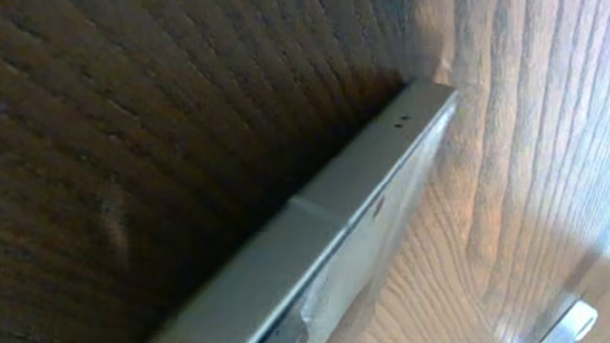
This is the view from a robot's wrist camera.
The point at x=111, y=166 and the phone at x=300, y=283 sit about 0.029m from each other.
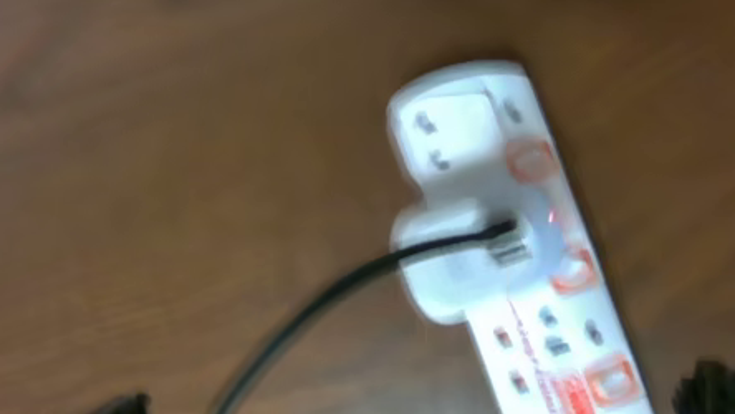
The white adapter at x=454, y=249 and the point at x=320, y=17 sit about 0.159m from each other.
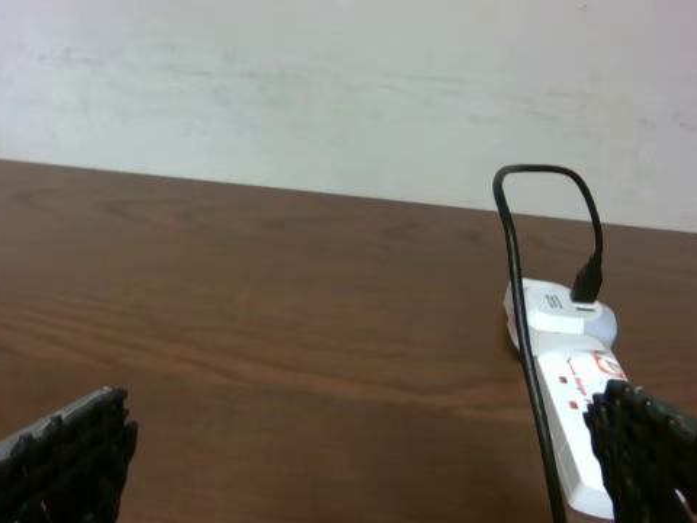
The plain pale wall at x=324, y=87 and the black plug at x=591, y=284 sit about 0.374m from each other.
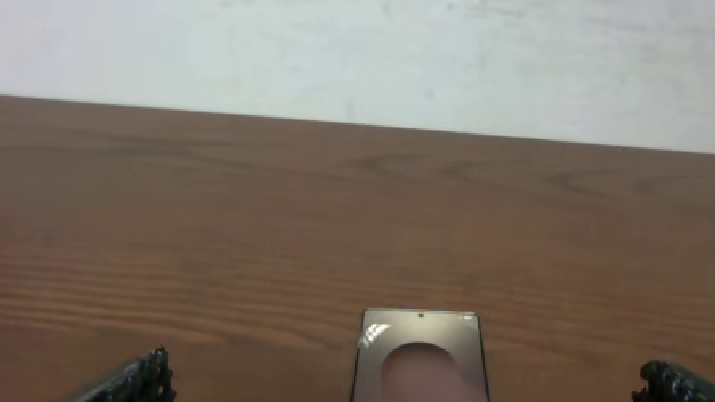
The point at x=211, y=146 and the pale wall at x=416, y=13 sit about 0.253m from each other.
